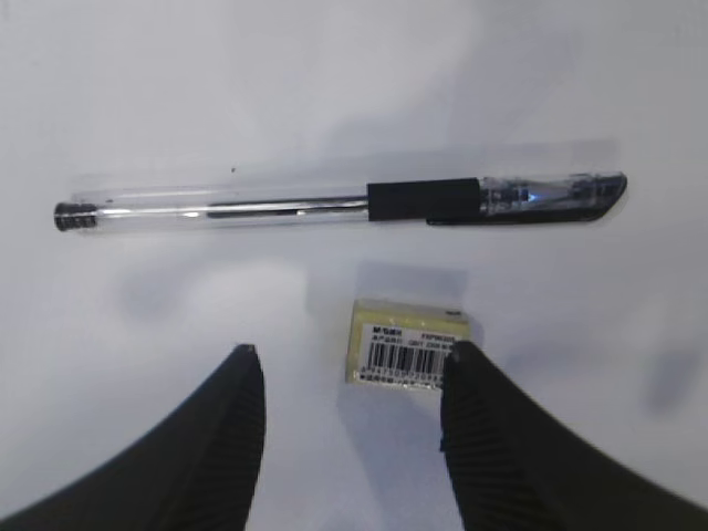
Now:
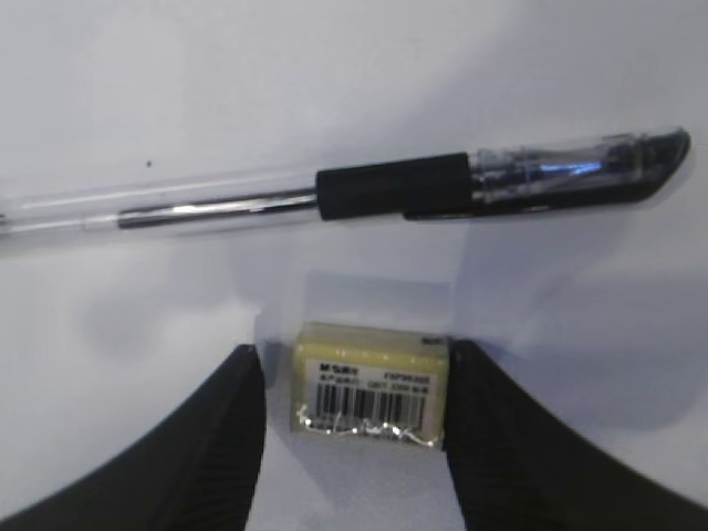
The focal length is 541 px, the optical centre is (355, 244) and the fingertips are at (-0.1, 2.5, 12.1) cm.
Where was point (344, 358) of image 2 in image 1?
[392, 322]
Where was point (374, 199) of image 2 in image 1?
[412, 206]
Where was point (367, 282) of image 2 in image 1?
[402, 269]
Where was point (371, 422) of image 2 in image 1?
[409, 372]
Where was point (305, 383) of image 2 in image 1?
[361, 342]
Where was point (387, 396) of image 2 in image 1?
[423, 352]
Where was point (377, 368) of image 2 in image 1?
[416, 330]
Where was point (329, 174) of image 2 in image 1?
[376, 186]
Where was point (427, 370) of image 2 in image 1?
[453, 332]
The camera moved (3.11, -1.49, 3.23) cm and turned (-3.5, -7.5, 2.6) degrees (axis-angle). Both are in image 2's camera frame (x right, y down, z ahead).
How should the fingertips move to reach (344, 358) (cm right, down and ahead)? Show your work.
Same point in image 1: (392, 322)
Lens distortion: small
Without the rotation = (392, 322) rotated by (3.5, 7.5, -2.6) degrees = (467, 286)
Shift in x = 467 - 344 = 123 px
Pixels from centre = 467 - 355 = 112 px
Depth = (focal length * move right - pixels from centre * move ahead) / shift = (541 * 3.11 - 112 * 3.23) / 123 = (1682.51 - 361.76) / 123 = 1320.75 / 123 = 10.7 cm
Right of the camera = (x - centre x) * depth / focal length = (344 - 355) * 10.7 / 541 = -0.2 cm
Down from the camera = (y - centre y) * depth / focal length = (358 - 244) * 10.7 / 541 = 2.3 cm
From the fingertips = (right, down, depth) - fingertips = (-0.2, 2.3, 10.7) - (-0.1, 2.5, 12.1) = (-0.1, -0.2, -1.4) cm
Would closing now pinch that exact spot? yes
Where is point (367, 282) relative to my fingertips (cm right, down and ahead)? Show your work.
Same point in image 1: (402, 269)
Lens distortion: small
Without the rotation = (402, 269) rotated by (3.5, 7.5, -2.6) degrees = (475, 232)
Shift in x = 475 - 367 = 108 px
Pixels from centre = 475 - 355 = 120 px
Depth = (focal length * move right - pixels from centre * move ahead) / shift = (541 * 3.11 - 120 * 3.23) / 108 = (1682.51 - 387.6) / 108 = 1294.91 / 108 = 12.0 cm
Right of the camera = (x - centre x) * depth / focal length = (367 - 355) * 12.0 / 541 = 0.3 cm
Down from the camera = (y - centre y) * depth / focal length = (282 - 244) * 12.0 / 541 = 0.8 cm
From the fingertips = (right, down, depth) - fingertips = (0.3, 0.8, 12.0) - (-0.1, 2.5, 12.1) = (0.4, -1.7, -0.1) cm
Would closing now pinch that exact spot? maybe
